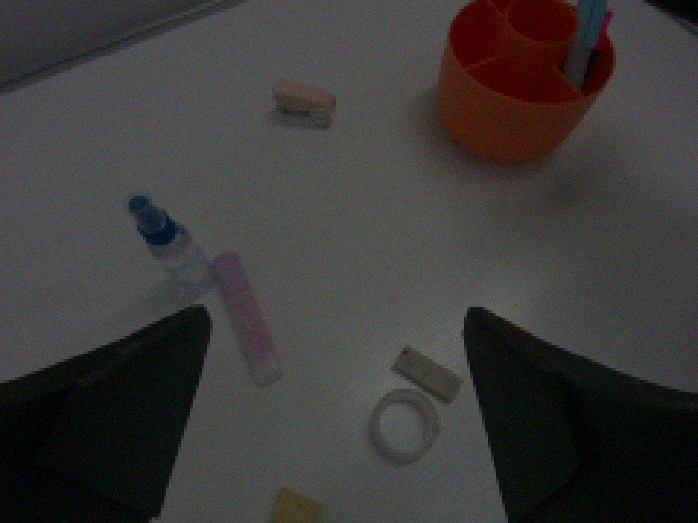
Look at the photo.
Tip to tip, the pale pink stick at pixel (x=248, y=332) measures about 120 millimeters.
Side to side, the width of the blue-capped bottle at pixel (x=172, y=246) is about 31 millimeters.
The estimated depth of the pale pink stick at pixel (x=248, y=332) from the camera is 352 millimeters.
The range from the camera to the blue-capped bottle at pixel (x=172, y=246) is 299 millimeters.
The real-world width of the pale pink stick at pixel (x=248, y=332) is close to 25 millimeters.
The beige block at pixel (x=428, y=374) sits 341 millimeters from the camera.
